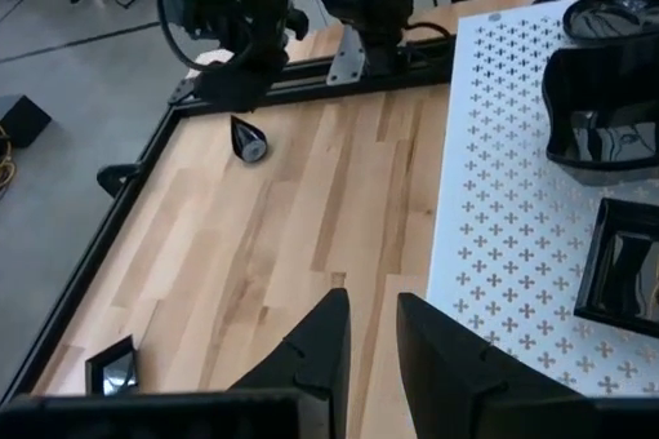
The displacement from the fingertips to the glossy dark teardrop plate seen at x=645, y=97 in the end-effector frame is 16.8cm right, 4.9cm up and 15.7cm forward.
